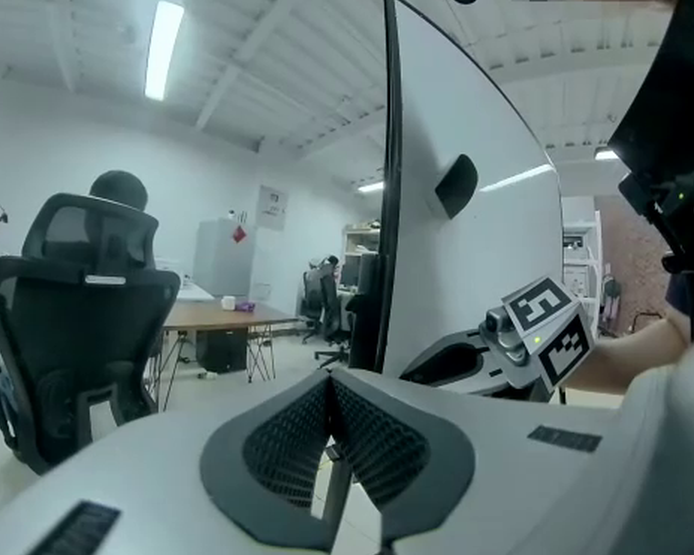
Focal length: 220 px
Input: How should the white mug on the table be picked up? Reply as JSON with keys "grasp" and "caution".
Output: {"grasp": "Grip it gently by the sides or handle", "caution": "Keep it upright in case it holds liquid"}
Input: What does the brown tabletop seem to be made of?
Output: Wood or wood-look board
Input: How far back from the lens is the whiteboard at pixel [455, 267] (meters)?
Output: 0.35 m
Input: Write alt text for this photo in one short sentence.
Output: A gripper's view of a white-walled workspace with a whiteboard, a wooden table and a person seated in a black office chair.
